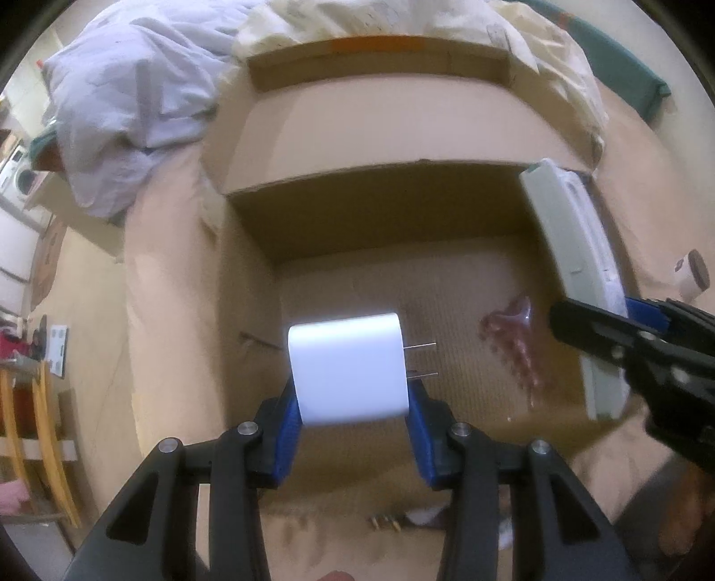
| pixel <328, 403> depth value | 9 centimeters |
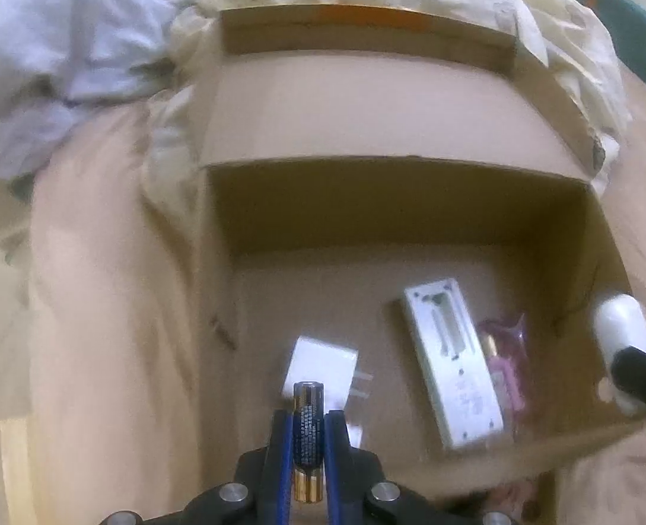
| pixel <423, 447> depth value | 23 centimeters |
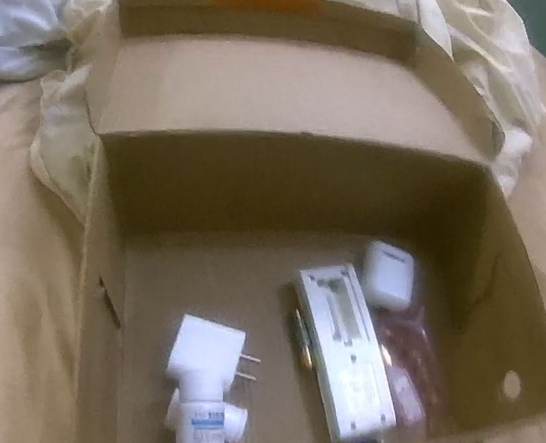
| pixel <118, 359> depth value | 24 centimeters |
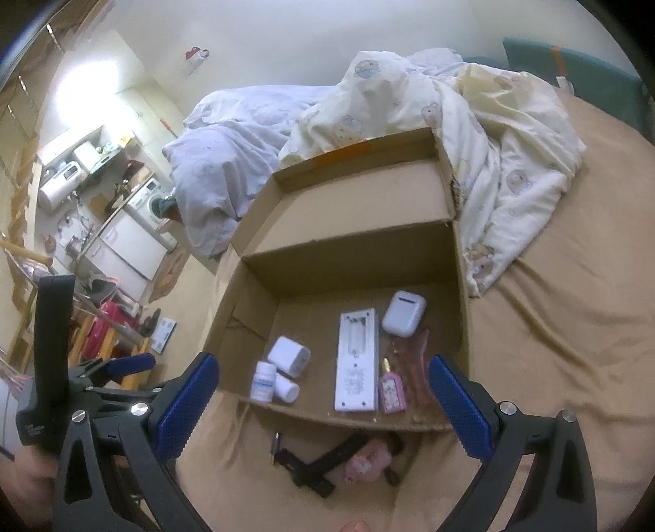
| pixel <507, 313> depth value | 23 centimeters |
